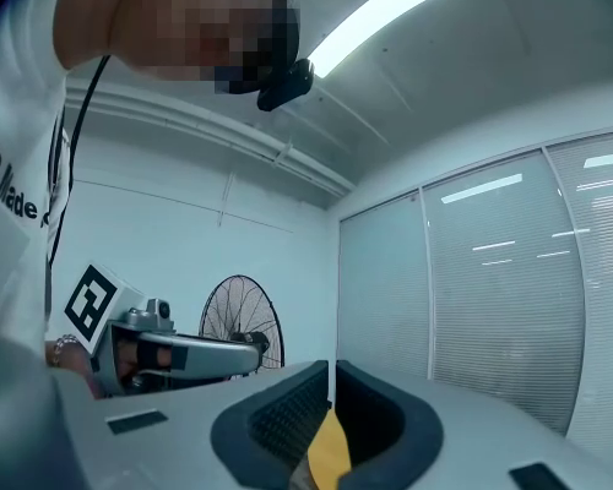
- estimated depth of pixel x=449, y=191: 1.32 m
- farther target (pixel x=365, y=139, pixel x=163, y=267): pixel x=365, y=139
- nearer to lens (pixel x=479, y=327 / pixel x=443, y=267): pixel x=479, y=327
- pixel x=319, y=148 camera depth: 2.62 m
